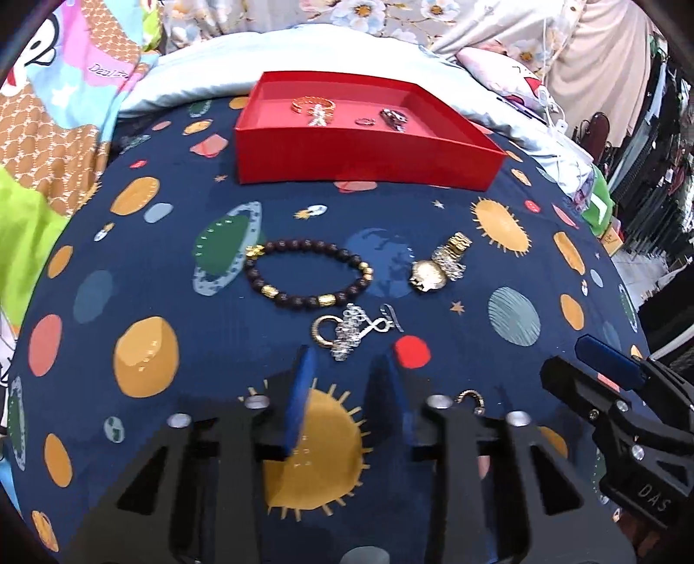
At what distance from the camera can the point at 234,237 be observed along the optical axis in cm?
16.2

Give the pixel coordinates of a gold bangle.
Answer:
[313,106]

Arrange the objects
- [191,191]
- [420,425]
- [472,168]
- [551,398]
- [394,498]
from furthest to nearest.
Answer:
[472,168] → [191,191] → [551,398] → [394,498] → [420,425]

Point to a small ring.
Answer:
(364, 122)

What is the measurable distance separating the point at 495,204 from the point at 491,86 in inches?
33.93

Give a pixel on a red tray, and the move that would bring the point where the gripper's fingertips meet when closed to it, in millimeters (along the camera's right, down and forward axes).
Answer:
(348, 157), offset (1, -130, 58)

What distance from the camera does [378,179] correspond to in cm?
21.2

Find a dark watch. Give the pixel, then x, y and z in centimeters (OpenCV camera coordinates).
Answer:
(393, 119), at (6.0, -21.2, 29.8)

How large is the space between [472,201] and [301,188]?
15.6 centimetres

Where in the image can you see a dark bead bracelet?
[304,273]

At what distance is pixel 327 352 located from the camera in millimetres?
131

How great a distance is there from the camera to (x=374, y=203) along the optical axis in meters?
0.197

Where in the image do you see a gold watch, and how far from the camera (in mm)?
(438, 266), 169 mm

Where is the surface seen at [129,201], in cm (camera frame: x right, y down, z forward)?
(-19.2, -7.1, 17.0)

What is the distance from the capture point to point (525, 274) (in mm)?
185

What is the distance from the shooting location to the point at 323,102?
0.312m

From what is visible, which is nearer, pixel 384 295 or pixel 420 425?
pixel 420 425

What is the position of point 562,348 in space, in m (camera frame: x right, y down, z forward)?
(0.165, 0.051, 0.150)

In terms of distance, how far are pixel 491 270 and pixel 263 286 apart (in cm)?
16.0

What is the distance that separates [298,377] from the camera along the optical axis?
3.58 inches

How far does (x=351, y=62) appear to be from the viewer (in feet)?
1.408

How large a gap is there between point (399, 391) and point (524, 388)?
0.345 feet

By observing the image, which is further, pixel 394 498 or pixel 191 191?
pixel 191 191
